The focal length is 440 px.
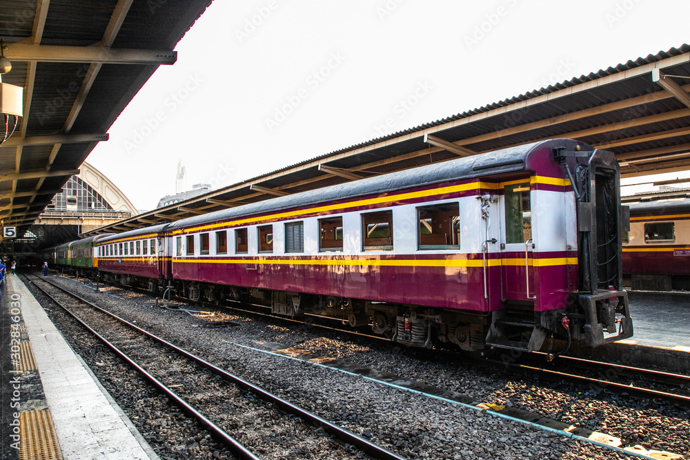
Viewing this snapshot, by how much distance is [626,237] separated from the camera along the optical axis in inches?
258

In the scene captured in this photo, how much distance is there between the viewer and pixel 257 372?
23.2 ft

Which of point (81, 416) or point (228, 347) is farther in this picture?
point (228, 347)

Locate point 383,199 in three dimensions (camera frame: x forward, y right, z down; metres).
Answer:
(7.57, 0.67, -0.52)

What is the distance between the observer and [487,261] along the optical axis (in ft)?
20.1

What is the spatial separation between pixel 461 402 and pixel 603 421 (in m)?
1.51

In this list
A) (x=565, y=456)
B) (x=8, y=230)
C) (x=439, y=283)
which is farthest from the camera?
(x=8, y=230)

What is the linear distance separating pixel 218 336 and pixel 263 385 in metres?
4.15

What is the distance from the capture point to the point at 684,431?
4.50 metres

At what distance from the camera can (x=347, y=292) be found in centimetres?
842

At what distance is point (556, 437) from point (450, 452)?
110 centimetres

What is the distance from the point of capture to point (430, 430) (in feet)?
15.3

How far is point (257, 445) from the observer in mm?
4531

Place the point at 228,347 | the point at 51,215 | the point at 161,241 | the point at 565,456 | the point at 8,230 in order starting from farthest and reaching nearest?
the point at 51,215
the point at 8,230
the point at 161,241
the point at 228,347
the point at 565,456

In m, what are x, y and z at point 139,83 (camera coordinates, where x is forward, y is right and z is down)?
(8.88, -4.14, -2.96)

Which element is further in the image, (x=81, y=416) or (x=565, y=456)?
(x=81, y=416)

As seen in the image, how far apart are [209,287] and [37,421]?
10.4 meters

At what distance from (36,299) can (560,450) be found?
2196 cm

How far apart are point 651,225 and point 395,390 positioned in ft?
45.9

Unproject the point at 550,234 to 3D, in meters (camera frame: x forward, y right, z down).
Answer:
(5.87, 2.74, 0.06)

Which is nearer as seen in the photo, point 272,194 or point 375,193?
point 375,193

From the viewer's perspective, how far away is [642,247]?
15570 millimetres

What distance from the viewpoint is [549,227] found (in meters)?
5.85
